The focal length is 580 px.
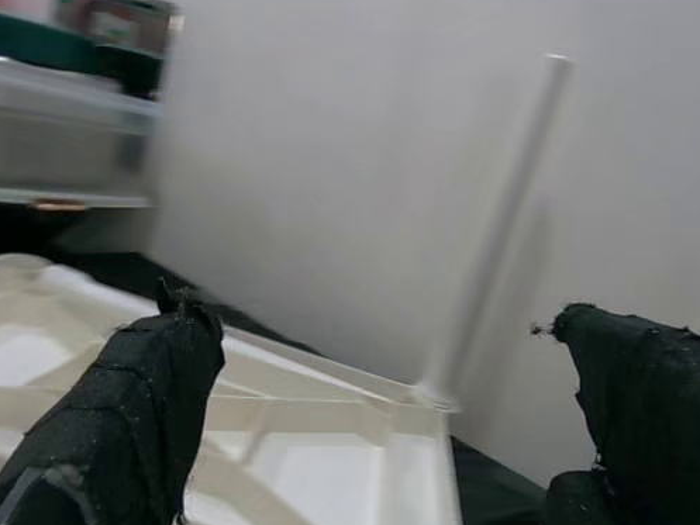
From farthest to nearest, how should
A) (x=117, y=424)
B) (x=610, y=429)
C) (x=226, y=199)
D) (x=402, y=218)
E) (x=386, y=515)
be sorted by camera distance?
(x=226, y=199)
(x=402, y=218)
(x=386, y=515)
(x=610, y=429)
(x=117, y=424)

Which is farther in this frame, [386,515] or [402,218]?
[402,218]

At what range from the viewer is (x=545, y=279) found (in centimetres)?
62.2

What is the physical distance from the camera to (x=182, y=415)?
0.087 meters

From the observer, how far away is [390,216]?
688 millimetres

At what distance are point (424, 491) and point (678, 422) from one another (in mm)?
434

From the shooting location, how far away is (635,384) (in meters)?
0.083

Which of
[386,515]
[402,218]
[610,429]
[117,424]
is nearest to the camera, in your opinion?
[117,424]

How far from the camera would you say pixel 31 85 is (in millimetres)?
650

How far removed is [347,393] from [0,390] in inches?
11.61

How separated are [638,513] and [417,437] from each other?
490mm

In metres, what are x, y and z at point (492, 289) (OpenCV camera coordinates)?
(0.147, 0.028, 0.589)

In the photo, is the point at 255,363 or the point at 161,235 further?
the point at 161,235

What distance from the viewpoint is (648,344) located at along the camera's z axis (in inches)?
3.26

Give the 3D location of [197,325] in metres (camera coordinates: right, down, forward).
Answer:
(-0.026, 0.011, 0.098)

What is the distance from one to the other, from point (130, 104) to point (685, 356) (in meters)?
0.789

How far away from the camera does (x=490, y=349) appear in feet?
2.128

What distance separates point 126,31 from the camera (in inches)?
32.09

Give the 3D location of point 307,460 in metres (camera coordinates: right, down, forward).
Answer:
(-0.034, 0.164, 0.476)

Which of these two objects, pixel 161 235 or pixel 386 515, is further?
pixel 161 235

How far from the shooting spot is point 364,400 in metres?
0.565

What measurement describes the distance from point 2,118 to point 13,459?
27.32 inches

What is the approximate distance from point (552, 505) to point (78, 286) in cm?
58.1
